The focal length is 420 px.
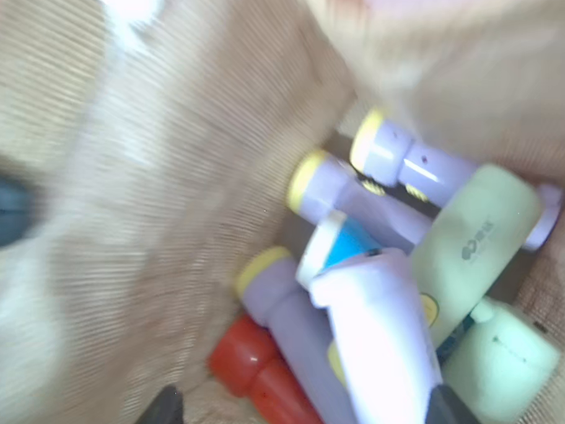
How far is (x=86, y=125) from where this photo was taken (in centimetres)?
14.0

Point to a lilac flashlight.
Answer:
(377,349)

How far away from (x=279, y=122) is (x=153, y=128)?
88 mm

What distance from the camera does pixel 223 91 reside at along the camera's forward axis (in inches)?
6.91

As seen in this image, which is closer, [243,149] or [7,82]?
[7,82]

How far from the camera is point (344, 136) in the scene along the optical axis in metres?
0.310

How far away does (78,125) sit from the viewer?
0.455 feet

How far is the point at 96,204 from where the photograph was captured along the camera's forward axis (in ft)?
0.507

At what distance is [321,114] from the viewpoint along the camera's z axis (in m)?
0.273

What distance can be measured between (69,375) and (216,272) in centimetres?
9.8

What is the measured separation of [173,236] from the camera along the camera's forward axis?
0.200m

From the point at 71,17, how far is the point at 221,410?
8.65 inches

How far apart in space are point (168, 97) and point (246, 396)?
20.2cm

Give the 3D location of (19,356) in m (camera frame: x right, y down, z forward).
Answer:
(-0.090, 0.046, 0.155)

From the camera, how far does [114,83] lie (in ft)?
0.454

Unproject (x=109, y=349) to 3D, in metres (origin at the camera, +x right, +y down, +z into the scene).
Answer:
(-0.075, 0.055, 0.193)

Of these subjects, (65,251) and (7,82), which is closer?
(7,82)

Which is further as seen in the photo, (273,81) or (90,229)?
(273,81)
